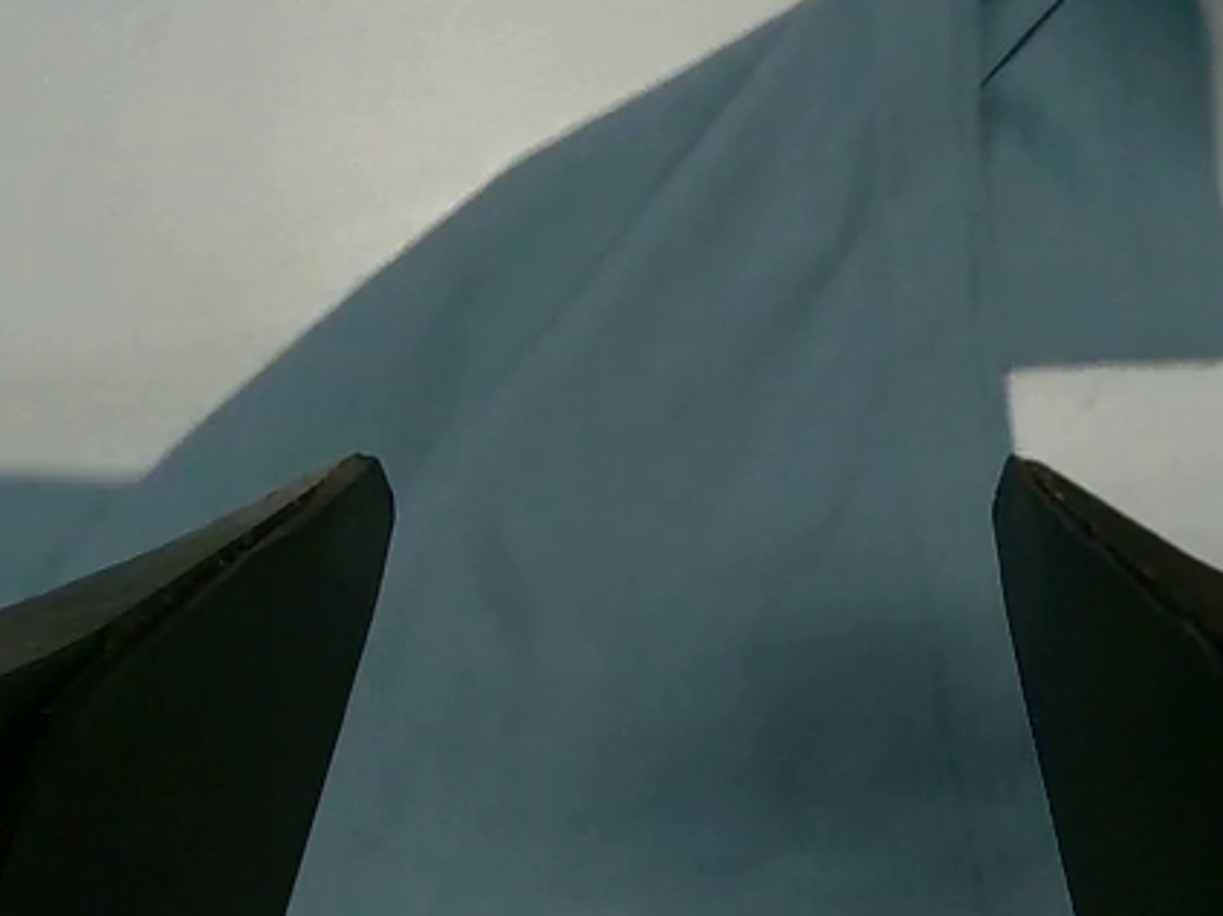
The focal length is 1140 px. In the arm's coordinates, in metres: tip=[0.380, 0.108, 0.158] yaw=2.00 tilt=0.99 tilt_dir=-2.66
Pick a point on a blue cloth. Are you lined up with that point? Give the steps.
Blue cloth: pixel (683, 770)
Going straight down, the gripper lands at: (758, 482)
Error right in the image ≈ -0.018 m
Error up in the image ≈ -0.074 m
Image right, in the arm's axes = (cos(yaw), sin(yaw)) = (cos(2.00), sin(2.00)) = (-0.416, 0.909)
Image up, in the arm's axes = (-sin(yaw), cos(yaw)) = (-0.909, -0.416)
Move = error right × image right + error up × image up = -0.018 × (-0.416, 0.909) + (-0.074) × (-0.909, -0.416) = (0.075, 0.014) m
Target = tip + move = (0.380, 0.108) + (0.075, 0.014) = (0.455, 0.122) m
Distance to move = √(0.075² + 0.014²) = 0.076 m
Lined up (within 0.02 m)? 0.076 ≥ 0.02, so no
